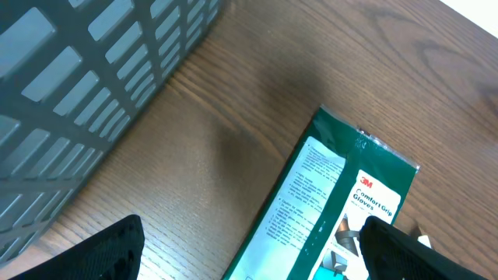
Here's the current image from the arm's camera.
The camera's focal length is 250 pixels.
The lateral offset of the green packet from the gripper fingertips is 106 mm to the right.
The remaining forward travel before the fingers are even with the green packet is 162 mm.
